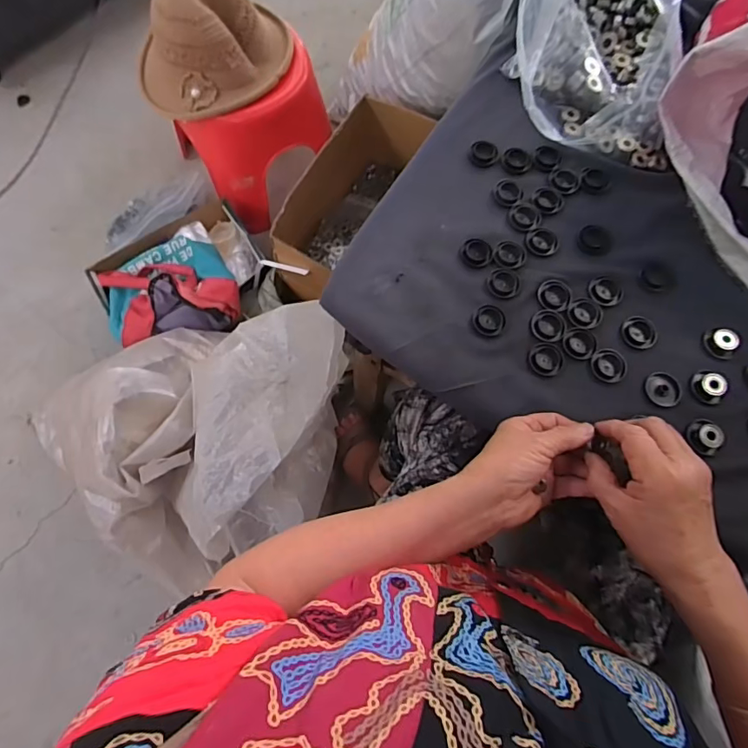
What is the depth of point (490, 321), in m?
0.49
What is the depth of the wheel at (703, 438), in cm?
46.0
